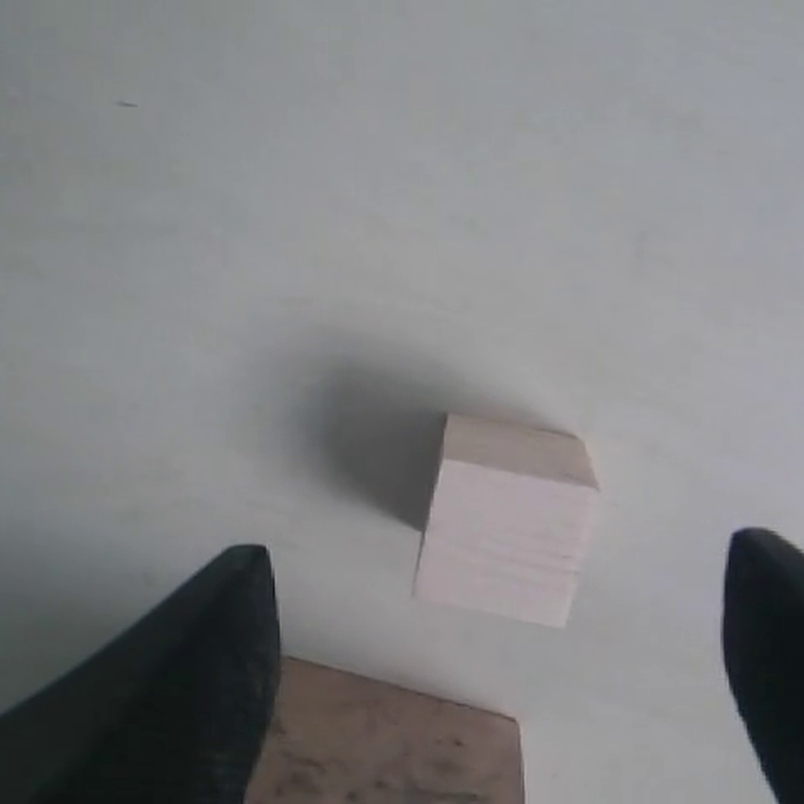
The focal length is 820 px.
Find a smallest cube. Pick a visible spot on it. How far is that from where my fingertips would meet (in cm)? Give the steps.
Where the fingertips would meet: at (497, 601), depth ≈ 12.0 cm
Smallest cube: at (510, 526), depth ≈ 20.8 cm
Forward = object depth − fingertip depth = 20.8 − 12.0 = 8.8 cm
Right of the fingertips ≈ 0.4 cm
Down from the fingertips ≈ 0.6 cm
Straight-line distance = √(forward² + right² + down²) = √(8.8² + 0.4² + 0.6²) = 8.8 cm
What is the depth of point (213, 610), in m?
0.097
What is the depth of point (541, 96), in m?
0.224
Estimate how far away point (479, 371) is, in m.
0.240
